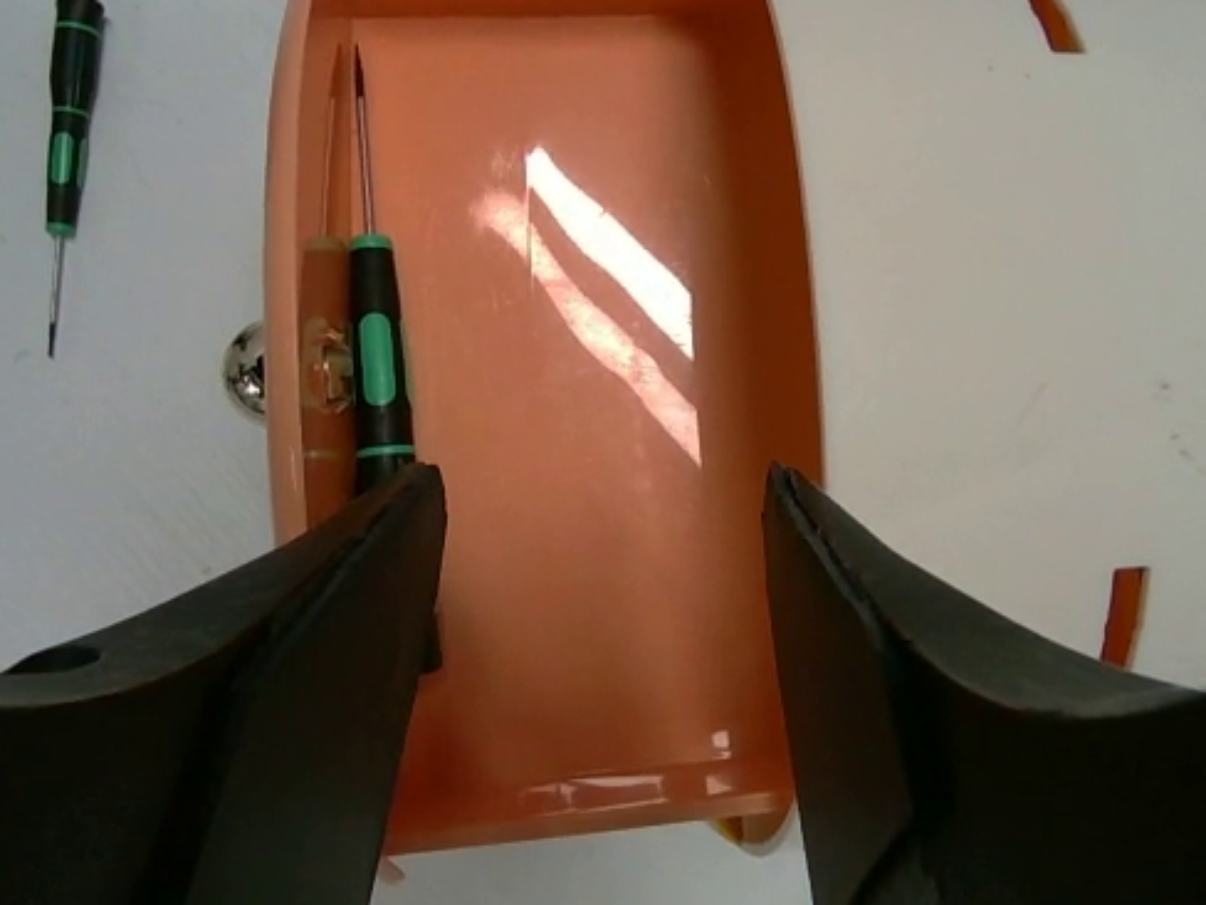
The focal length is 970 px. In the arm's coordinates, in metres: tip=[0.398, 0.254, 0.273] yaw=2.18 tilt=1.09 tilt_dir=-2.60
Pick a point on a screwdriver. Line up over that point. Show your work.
Screwdriver: at (80, 18)
Going straight down, the gripper lands at: (576, 514)
Offset right in the image ≈ -0.198 m
Offset up in the image ≈ 0.206 m
Image right, in the arm's axes = (cos(yaw), sin(yaw)) = (cos(2.18), sin(2.18)) = (-0.572, 0.820)
Image up, in the arm's axes = (-sin(yaw), cos(yaw)) = (-0.820, -0.572)
Move = offset right × image right + offset up × image up = -0.198 × (-0.572, 0.820) + 0.206 × (-0.820, -0.572) = (-0.056, -0.280) m
New position = tip + move = (0.398, 0.254) + (-0.056, -0.280) = (0.342, -0.026) m
Distance to move = √((-0.056)² + (-0.280)²) = 0.286 m
Lined up before the move (within 0.02 m)? 0.286 ≥ 0.02, so no
